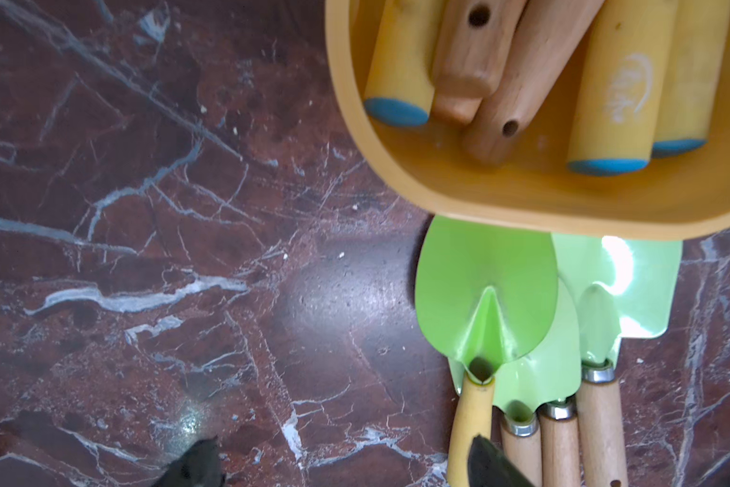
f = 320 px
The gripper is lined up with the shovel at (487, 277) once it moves 7.5 cm to the right and 1.3 cm up.
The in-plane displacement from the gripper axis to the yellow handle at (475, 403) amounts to 7.8 cm to the right and 6.0 cm down.
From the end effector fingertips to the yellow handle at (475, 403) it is 12.2 cm.
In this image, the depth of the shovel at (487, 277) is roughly 16.4 cm.
